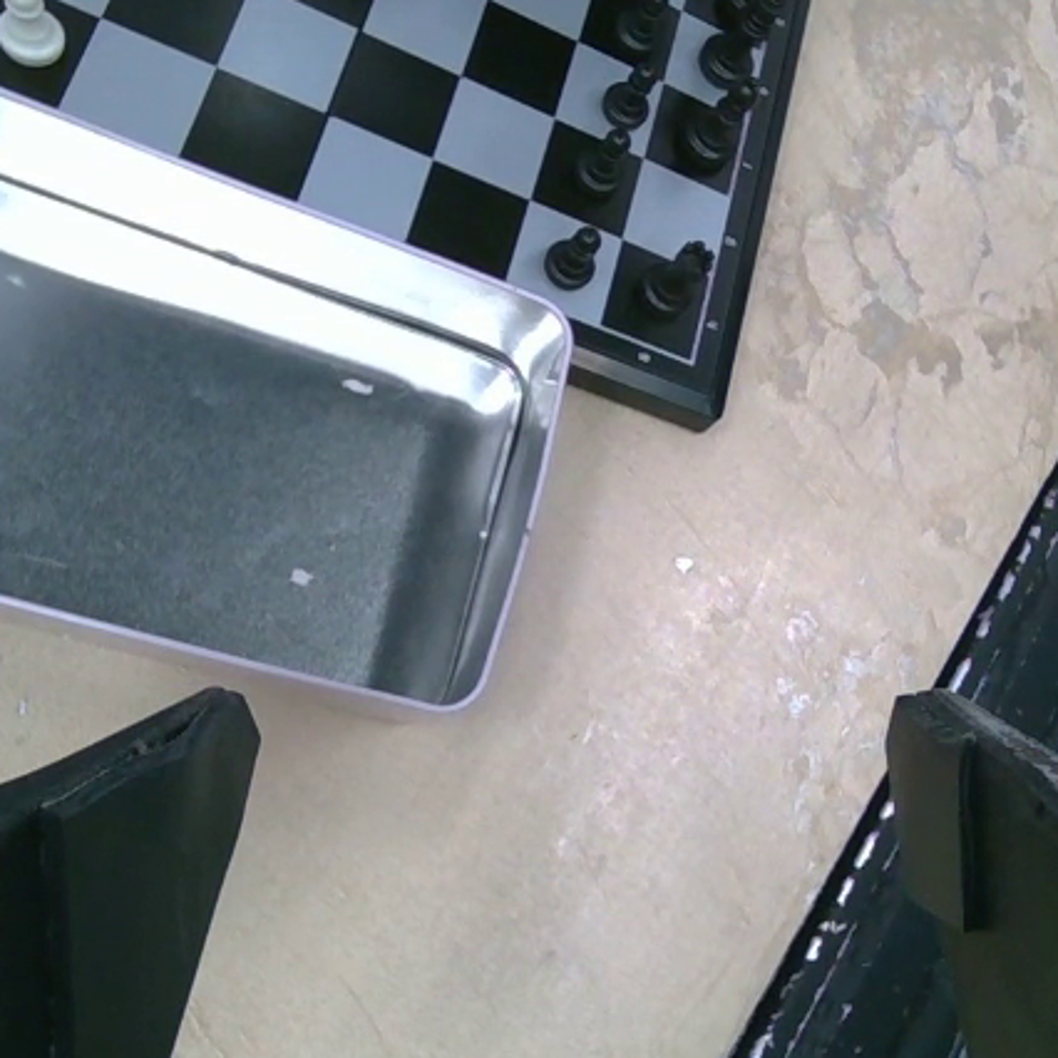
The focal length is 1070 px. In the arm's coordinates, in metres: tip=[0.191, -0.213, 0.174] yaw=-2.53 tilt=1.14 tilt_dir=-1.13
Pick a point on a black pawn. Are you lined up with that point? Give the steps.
Black pawn: pixel (567, 262)
Going straight down, the gripper lands at: (399, 776)
Offset right in the picture ~ 0.036 m
Offset up in the picture ~ 0.152 m
Picture right, in the arm's axes = (cos(yaw), sin(yaw)) = (cos(-2.53), sin(-2.53)) = (-0.819, -0.574)
Picture up, in the arm's axes = (-sin(yaw), cos(yaw)) = (0.574, -0.819)
Move = offset right * picture right + offset up * picture up = 0.036 * (-0.819, -0.574) + 0.152 * (0.574, -0.819) = (0.058, -0.145) m
Goal = tip + move = (0.191, -0.213) + (0.058, -0.145) = (0.249, -0.358) m
Length of the move = sqrt(0.058**2 + (-0.145)**2) = 0.156 m
Lined up (within 0.02 m)? 0.156 >= 0.02, so no
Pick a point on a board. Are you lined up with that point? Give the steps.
Board: pixel (371, 65)
Going straight down, the gripper lands at: (399, 776)
Offset right in the picture ~ -0.027 m
Offset up in the picture ~ 0.207 m
Picture right, in the arm's axes = (cos(yaw), sin(yaw)) = (cos(-2.53), sin(-2.53)) = (-0.819, -0.574)
Picture up, in the arm's axes = (-sin(yaw), cos(yaw)) = (0.574, -0.819)
Move = offset right * picture right + offset up * picture up = -0.027 * (-0.819, -0.574) + 0.207 * (0.574, -0.819) = (0.141, -0.154) m
Goal = tip + move = (0.191, -0.213) + (0.141, -0.154) = (0.332, -0.367) m
Length of the move = sqrt(0.141**2 + (-0.154)**2) = 0.209 m
Lined up (within 0.02 m)? 0.209 >= 0.02, so no
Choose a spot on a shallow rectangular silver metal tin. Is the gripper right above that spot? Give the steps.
Shallow rectangular silver metal tin: pixel (224, 401)
Going straight down, the gripper lands at: (399, 776)
Offset right in the picture ~ -0.056 m
Offset up in the picture ~ 0.099 m
Picture right, in the arm's axes = (cos(yaw), sin(yaw)) = (cos(-2.53), sin(-2.53)) = (-0.819, -0.574)
Picture up, in the arm's axes = (-sin(yaw), cos(yaw)) = (0.574, -0.819)
Move = offset right * picture right + offset up * picture up = -0.056 * (-0.819, -0.574) + 0.099 * (0.574, -0.819) = (0.103, -0.049) m
Goal = tip + move = (0.191, -0.213) + (0.103, -0.049) = (0.294, -0.262) m
Length of the move = sqrt(0.103**2 + (-0.049)**2) = 0.114 m
Lined up (within 0.02 m)? 0.114 >= 0.02, so no
